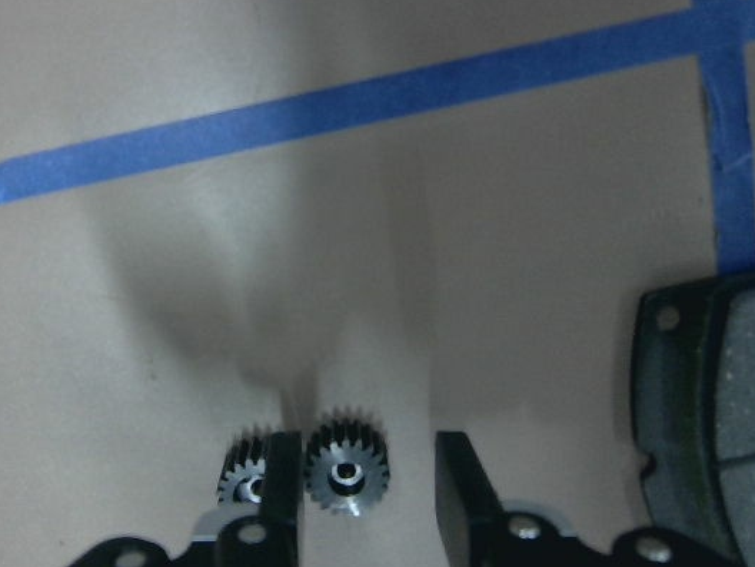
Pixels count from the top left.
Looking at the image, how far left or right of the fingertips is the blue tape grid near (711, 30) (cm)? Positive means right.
+7.7

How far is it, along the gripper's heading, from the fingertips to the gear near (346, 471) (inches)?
0.3

